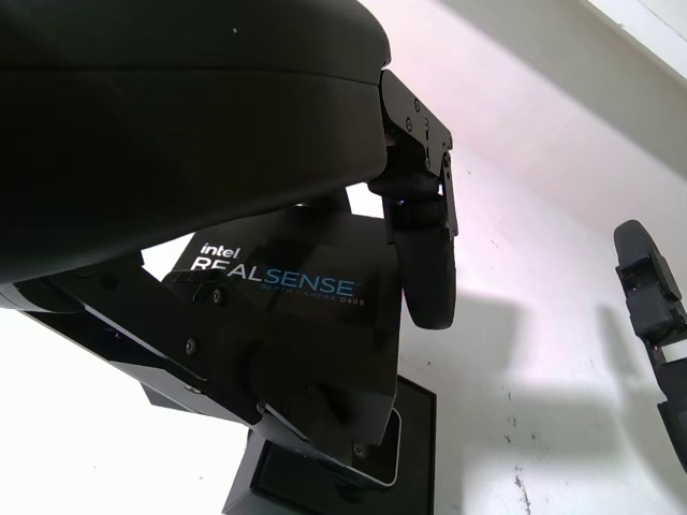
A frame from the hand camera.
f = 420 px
The camera is separated from the spot at pixel (509,167) by 27.3 inches.
In this image, the depth of the spot at pixel (530,400) is roughly 15.2 inches.
From the lens, the spot at pixel (553,406) is about 15.5 inches away.
The difference in camera distance, the spot at pixel (581,416) minus the spot at pixel (653,307), is 7.1 inches.
A straight line from the spot at pixel (509,167) to the spot at pixel (530,400) would be 16.8 inches long.
The distance separating the spot at pixel (553,406) and the spot at pixel (581,416) is roughly 1.4 inches.
